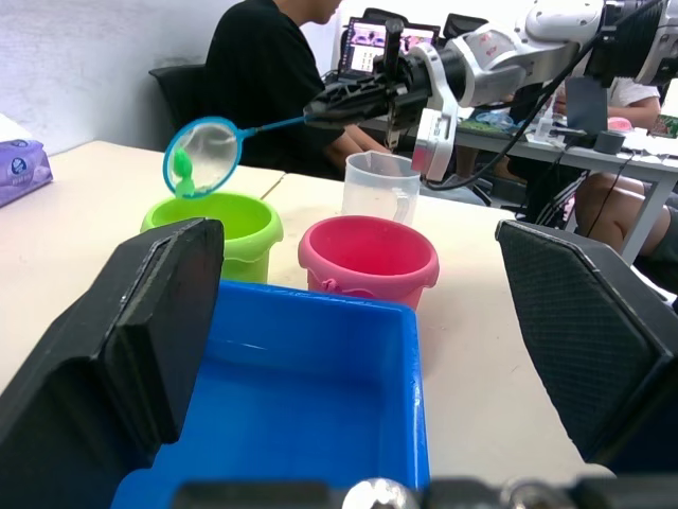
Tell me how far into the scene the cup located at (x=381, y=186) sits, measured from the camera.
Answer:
45.4 cm
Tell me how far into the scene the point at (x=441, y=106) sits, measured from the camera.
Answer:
35.7 cm
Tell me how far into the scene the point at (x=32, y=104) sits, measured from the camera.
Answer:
70.2 cm
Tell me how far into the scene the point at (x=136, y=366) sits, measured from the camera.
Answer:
6.1 cm
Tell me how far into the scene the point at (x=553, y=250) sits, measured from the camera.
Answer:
7.7 cm
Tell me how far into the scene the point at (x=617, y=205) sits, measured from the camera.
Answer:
118.8 cm
